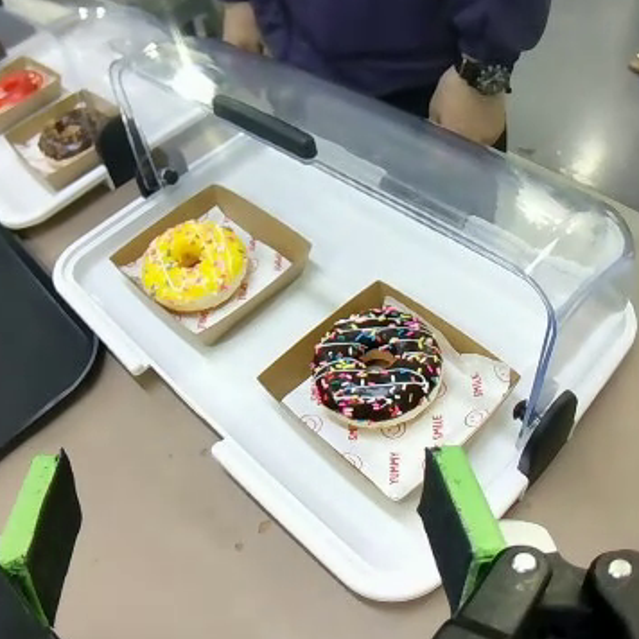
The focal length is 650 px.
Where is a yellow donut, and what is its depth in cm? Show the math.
Pixel: (194, 264)
Edges: (142, 266), (246, 266)
Span in pixels = 246 - 142 = 104 px
True span ≈ 9.2 cm
Depth = focal length · true span / span in pixels = 650 · 9.2 / 104 = 57.5 cm
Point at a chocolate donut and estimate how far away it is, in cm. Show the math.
Pixel: (379, 363)
Edges: (313, 365), (442, 365)
Span in pixels = 442 - 313 = 129 px
True span ≈ 9.1 cm
Depth = focal length · true span / span in pixels = 650 · 9.1 / 129 = 45.9 cm
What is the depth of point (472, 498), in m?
0.123
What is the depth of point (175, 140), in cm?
62.3
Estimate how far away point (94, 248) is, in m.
0.611
